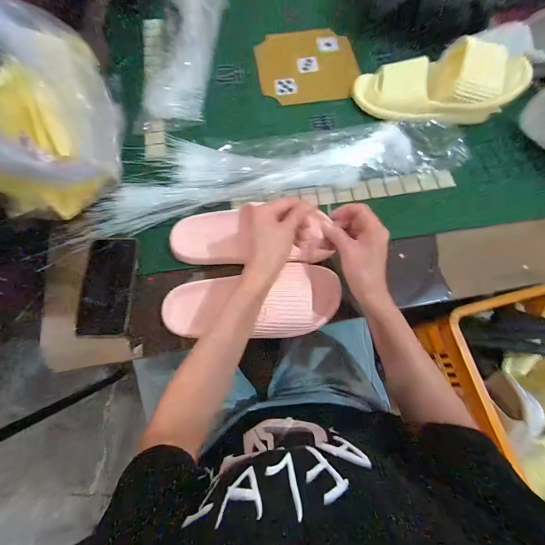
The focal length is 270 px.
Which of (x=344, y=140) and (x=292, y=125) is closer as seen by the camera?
(x=344, y=140)

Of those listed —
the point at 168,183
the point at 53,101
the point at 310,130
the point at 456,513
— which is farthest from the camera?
the point at 310,130

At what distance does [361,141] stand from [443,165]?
150 millimetres

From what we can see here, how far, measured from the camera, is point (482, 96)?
46.5 cm

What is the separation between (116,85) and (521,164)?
0.820 metres

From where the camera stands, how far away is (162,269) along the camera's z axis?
43.7 centimetres

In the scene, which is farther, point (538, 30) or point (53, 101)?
point (538, 30)

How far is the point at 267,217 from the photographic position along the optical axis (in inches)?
13.20

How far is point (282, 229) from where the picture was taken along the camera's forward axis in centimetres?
33.4

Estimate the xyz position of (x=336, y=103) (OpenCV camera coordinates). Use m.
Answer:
(0.130, -0.342, 0.555)

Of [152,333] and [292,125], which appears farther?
[292,125]

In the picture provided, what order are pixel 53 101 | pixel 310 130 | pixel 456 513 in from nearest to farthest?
1. pixel 456 513
2. pixel 53 101
3. pixel 310 130

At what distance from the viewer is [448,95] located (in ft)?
1.558

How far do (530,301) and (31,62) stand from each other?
1127 millimetres

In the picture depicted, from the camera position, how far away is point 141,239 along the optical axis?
43.4 cm

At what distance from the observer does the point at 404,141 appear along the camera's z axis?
1.623 feet

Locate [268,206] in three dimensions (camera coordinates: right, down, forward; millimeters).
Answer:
(-5, -81, 339)

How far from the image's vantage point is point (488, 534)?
0.802 feet

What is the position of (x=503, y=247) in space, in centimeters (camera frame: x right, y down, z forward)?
(49.2, -5.2, 58.2)

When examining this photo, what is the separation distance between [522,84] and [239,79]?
0.519 m

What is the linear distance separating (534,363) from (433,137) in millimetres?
557

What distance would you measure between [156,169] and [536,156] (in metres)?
0.698

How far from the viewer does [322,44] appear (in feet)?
2.023
